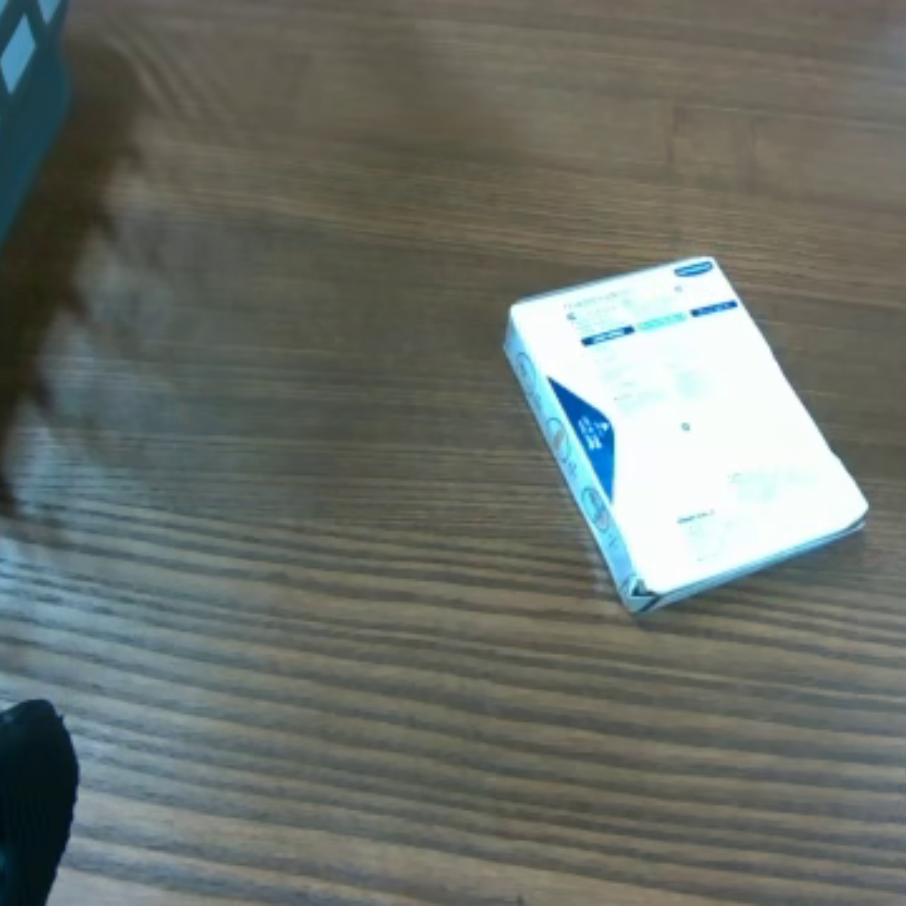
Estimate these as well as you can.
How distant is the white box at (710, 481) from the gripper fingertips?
6.7in.
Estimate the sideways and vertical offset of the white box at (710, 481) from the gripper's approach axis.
Right by 2.6in; down by 1.8in.
